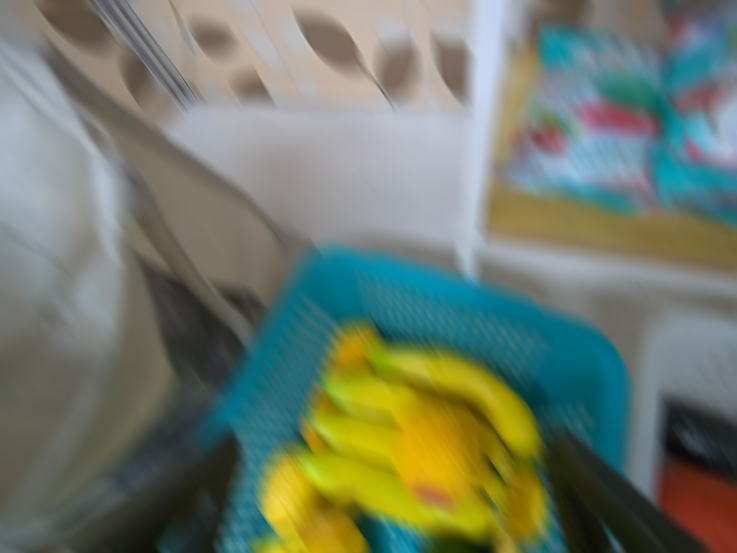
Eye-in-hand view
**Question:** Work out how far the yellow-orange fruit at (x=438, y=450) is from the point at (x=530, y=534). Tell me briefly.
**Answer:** 63 millimeters

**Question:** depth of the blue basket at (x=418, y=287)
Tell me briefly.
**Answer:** Maybe 259 millimeters.

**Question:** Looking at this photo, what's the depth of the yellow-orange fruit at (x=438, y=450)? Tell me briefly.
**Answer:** Roughly 203 millimeters from the viewpoint.

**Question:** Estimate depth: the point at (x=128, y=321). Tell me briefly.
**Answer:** I'd estimate 166 millimeters.

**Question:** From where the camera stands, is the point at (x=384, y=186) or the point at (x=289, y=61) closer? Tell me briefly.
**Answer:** I'd say the point at (x=384, y=186).

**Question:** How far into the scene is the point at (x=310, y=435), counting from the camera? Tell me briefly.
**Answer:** Estimated at 282 millimeters.

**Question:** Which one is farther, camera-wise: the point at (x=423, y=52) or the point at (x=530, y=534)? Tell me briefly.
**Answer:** Farther: the point at (x=423, y=52)

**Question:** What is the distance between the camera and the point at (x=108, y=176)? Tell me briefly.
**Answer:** That's 164 millimeters.

